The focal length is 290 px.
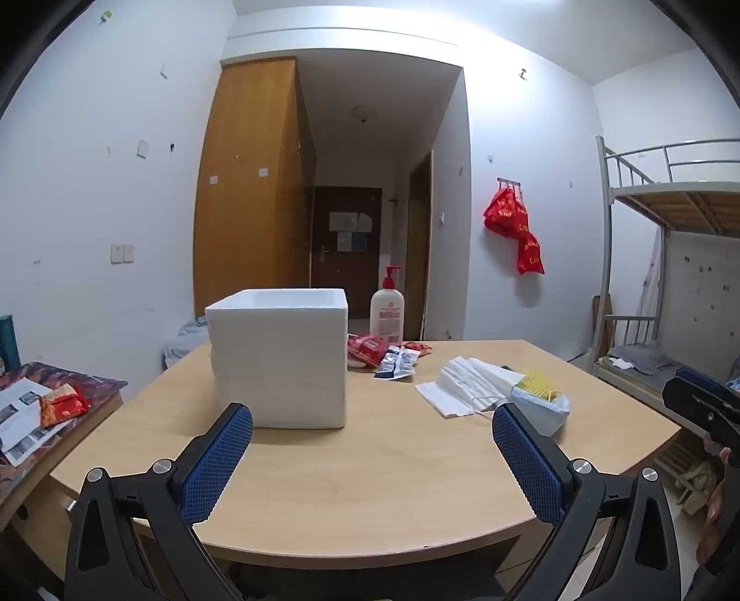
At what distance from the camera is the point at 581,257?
1879 millimetres

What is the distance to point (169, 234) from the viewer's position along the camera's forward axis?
1.291 metres

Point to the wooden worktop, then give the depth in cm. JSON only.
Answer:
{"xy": [370, 486], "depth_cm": 25.4}

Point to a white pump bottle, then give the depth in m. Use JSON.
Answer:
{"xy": [387, 312], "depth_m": 0.654}

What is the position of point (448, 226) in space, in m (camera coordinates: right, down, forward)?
(0.604, -0.752, 2.101)

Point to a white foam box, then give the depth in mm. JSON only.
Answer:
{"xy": [278, 356], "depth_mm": 320}

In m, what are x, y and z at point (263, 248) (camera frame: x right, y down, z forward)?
(-0.694, -0.476, 1.695)

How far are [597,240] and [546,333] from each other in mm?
1029

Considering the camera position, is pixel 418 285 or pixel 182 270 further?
pixel 418 285

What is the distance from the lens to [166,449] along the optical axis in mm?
258

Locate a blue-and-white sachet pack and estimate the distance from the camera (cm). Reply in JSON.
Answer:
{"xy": [398, 363], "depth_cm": 54.6}

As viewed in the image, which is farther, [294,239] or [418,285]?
[418,285]

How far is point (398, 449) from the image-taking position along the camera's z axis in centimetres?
31.5

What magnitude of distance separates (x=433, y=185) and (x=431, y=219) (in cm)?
33.1

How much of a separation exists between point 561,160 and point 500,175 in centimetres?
73.2

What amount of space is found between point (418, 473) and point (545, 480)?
0.239 m

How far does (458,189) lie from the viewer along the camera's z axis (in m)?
1.867

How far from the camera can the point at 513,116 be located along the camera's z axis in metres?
1.560

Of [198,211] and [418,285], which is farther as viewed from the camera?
[418,285]

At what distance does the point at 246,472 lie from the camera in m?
0.254

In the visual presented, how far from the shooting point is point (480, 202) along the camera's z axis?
1.693 m
